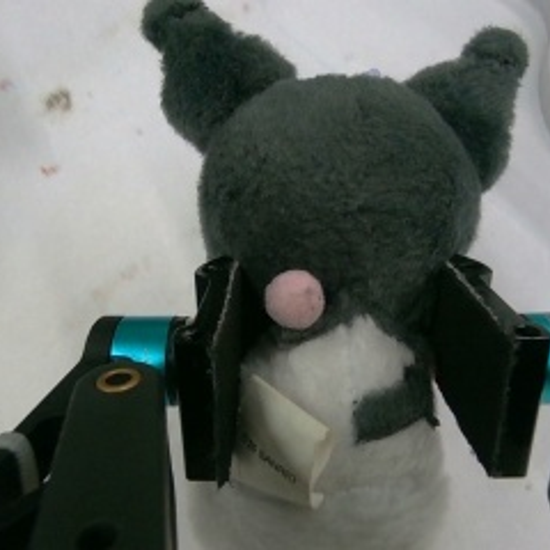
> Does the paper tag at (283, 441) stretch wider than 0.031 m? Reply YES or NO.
NO.
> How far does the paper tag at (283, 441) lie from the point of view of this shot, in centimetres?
The paper tag at (283, 441) appears at a camera distance of 8.3 cm.
